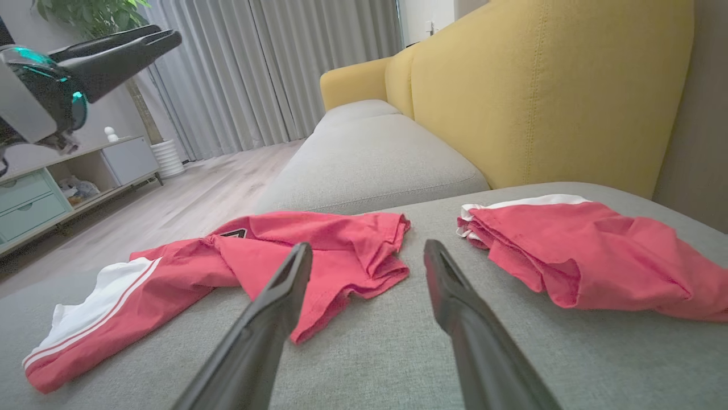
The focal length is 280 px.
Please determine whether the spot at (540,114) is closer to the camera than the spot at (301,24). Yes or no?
Yes
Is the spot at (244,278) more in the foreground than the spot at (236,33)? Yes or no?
Yes
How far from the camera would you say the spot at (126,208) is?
Around 220 centimeters
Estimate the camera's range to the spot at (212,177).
Around 257 centimeters
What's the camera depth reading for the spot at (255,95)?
Around 331 centimeters
